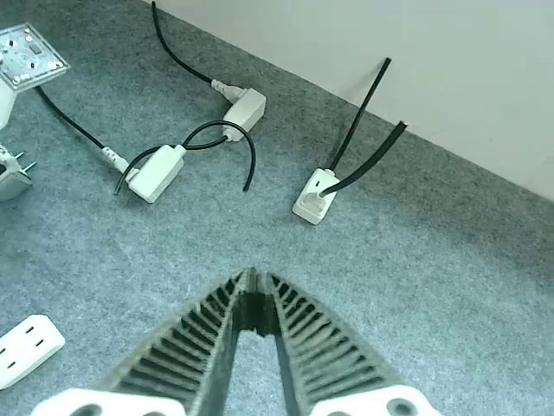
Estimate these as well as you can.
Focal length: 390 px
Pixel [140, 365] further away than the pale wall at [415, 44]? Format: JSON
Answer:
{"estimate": false}
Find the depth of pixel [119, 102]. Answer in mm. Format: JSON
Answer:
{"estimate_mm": 400}
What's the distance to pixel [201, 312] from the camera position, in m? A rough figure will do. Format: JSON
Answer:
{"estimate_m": 0.11}
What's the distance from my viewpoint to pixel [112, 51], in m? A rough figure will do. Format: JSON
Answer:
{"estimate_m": 0.42}
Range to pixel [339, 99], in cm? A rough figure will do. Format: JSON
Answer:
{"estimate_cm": 45}
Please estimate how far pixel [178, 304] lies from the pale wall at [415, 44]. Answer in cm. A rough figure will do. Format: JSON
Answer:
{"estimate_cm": 31}
